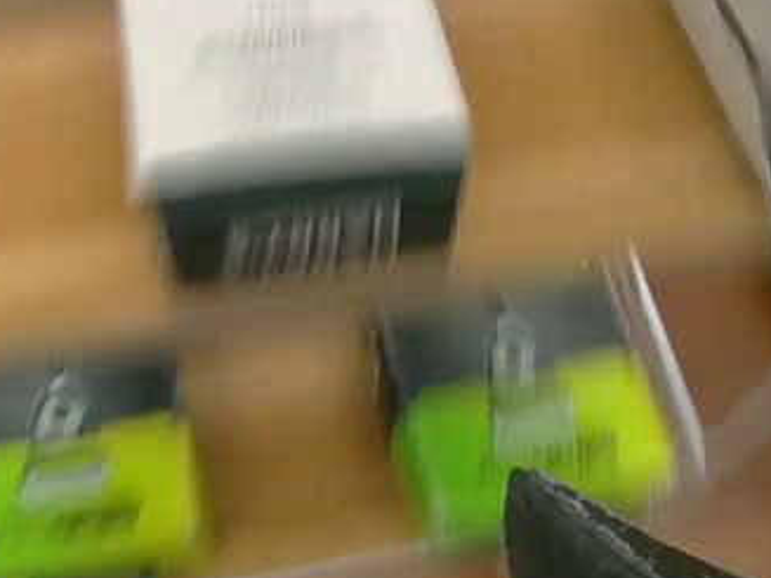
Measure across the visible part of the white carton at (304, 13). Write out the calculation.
Real size ≈ 5.6 cm
Endpoints: (124, 26), (433, 5)
Apparent size = √((433 - 124)² + (26 - 5)²) = 310 px
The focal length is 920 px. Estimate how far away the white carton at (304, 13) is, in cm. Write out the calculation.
Depth = focal length · real size / apparent size = 920 · 5.6 / 310 = 16.6 cm
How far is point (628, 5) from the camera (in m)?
0.208
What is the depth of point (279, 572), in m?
0.395
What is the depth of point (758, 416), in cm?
43.0
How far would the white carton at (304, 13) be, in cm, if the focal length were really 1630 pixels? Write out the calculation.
Depth = focal length · real size / apparent size = 1630 · 5.6 / 310 = 29.4 cm
